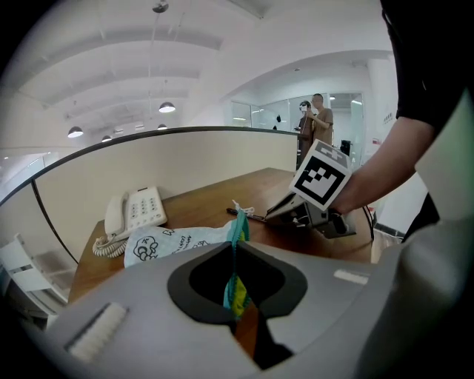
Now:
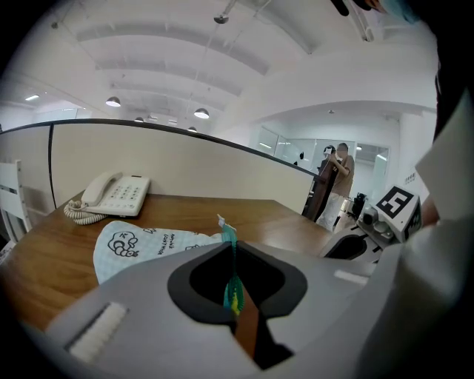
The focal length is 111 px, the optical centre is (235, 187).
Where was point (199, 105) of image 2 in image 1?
[161, 100]
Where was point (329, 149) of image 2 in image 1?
[304, 106]
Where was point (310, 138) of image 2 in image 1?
[282, 99]
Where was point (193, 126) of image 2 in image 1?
[162, 123]
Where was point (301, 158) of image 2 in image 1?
[279, 121]
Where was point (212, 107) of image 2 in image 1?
[175, 98]
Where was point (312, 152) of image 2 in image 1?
[287, 112]
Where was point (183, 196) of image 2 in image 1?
[191, 191]
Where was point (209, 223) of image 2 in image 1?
[228, 203]
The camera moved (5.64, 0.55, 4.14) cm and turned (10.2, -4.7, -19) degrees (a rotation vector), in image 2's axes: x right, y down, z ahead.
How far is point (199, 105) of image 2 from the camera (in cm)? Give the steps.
Match in image 1: (161, 100)
Lens distortion: too large to triangulate
Estimated depth ≈ 395.8 cm
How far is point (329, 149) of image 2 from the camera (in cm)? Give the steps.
Match in image 1: (304, 106)
Lens distortion: too large to triangulate
Estimated depth ≈ 121.9 cm
